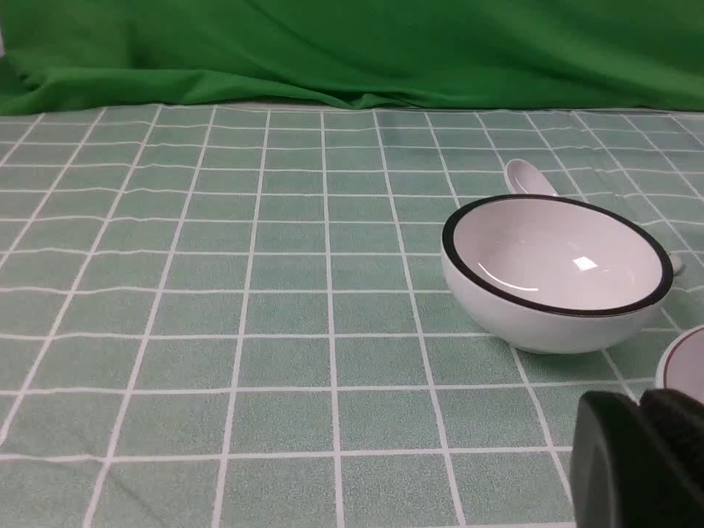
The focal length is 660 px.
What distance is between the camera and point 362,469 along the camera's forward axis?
0.278 metres

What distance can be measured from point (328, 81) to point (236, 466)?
1.394 ft

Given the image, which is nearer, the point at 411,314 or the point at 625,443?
the point at 625,443

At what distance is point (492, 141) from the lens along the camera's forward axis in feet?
1.851

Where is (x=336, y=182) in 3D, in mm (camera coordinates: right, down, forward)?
(-11, -61, 494)

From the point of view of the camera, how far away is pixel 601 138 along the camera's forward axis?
0.579 m

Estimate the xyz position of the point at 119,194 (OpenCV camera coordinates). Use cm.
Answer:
(-16.0, -4.8, 46.3)

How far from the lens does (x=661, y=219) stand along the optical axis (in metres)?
0.465

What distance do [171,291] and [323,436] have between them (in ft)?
0.446

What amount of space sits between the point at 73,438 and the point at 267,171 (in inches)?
10.51

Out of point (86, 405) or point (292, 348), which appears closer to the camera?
point (86, 405)

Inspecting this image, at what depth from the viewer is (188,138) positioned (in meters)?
0.545

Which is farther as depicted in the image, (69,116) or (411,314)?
(69,116)

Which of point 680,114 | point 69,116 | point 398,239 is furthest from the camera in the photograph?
point 680,114

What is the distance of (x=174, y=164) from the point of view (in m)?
0.504

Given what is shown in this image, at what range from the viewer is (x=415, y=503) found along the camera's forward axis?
265 mm

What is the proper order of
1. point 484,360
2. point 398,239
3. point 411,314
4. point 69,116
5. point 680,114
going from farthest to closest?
point 680,114
point 69,116
point 398,239
point 411,314
point 484,360

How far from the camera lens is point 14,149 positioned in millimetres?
514

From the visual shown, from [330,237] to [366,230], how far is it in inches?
1.01

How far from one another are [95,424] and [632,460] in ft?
0.839

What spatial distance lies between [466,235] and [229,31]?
35.2cm

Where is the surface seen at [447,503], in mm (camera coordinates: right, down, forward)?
(39, 97, 265)

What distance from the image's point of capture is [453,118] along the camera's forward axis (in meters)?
0.603
